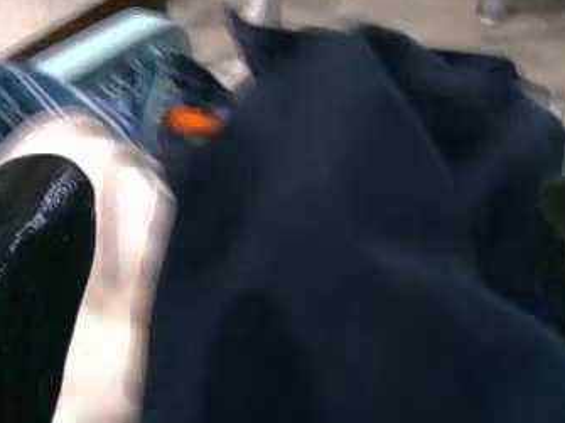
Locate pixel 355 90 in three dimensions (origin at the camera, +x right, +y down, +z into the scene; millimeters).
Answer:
(21, -35, 198)

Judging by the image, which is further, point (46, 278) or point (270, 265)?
point (270, 265)

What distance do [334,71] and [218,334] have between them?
0.088 meters

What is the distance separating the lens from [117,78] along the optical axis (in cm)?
39.5

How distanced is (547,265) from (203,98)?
317 millimetres

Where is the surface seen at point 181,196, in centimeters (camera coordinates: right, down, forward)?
(-2.8, -0.4, 18.7)

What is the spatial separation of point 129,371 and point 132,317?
0.057 ft

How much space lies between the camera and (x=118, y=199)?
22.2 cm

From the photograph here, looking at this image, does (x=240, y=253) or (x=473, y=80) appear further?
(x=473, y=80)

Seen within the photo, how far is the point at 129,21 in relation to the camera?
1.458ft

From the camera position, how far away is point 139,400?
16.6cm

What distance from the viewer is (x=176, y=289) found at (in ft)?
0.571

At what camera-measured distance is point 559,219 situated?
0.097m

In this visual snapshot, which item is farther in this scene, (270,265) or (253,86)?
(253,86)

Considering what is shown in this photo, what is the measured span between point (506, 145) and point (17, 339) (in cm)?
19.8

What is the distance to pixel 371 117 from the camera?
0.193m

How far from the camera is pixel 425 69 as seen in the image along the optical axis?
0.245 meters
